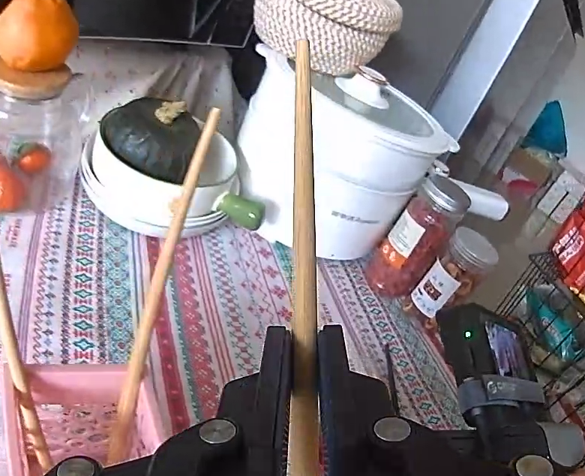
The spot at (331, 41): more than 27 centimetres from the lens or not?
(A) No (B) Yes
(B)
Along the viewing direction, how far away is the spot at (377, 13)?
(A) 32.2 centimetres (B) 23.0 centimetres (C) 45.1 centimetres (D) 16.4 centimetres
(C)
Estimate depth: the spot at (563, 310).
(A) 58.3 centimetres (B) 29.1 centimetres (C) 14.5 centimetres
(A)
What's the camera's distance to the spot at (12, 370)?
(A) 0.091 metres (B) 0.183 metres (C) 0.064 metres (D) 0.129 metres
(B)
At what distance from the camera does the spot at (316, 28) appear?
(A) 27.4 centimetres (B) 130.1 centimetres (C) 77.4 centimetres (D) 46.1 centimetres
(D)
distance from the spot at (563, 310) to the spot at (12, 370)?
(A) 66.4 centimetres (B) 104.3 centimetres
(A)
